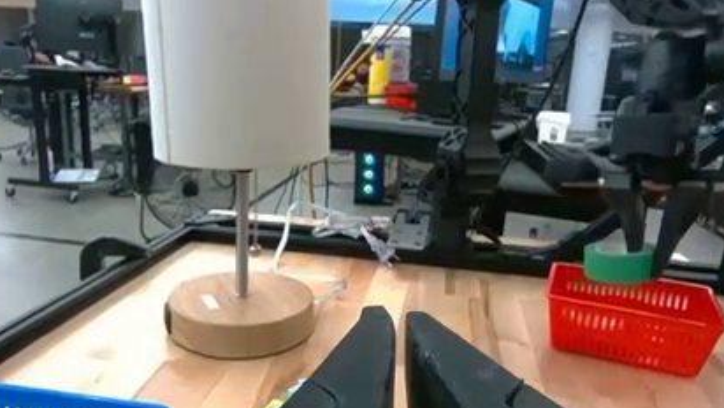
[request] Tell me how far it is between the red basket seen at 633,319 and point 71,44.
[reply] ~430.2 cm
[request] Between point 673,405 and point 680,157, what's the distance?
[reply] ~21.4 cm
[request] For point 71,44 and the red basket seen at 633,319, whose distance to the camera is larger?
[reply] point 71,44
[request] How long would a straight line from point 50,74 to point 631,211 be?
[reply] ~397.2 cm
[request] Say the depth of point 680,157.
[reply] ~48.4 cm
